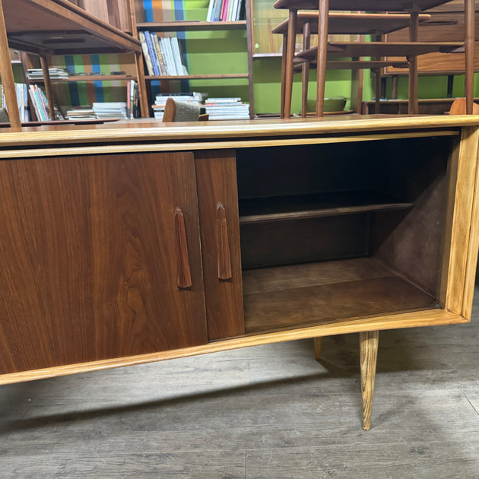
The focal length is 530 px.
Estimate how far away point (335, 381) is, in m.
1.666
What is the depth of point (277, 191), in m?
1.693
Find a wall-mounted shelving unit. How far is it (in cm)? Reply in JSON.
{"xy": [202, 29], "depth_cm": 360.7}
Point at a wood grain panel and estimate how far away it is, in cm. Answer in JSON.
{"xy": [210, 200], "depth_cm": 121.0}
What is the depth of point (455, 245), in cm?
135.5
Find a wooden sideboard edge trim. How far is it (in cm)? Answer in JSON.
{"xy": [475, 220], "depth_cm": 131.6}
